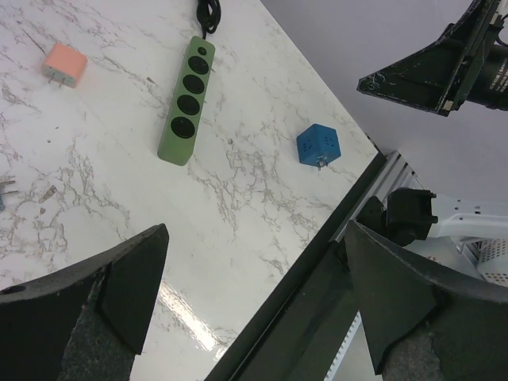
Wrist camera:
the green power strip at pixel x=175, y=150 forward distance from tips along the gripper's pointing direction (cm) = 25.2
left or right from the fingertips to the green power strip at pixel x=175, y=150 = left
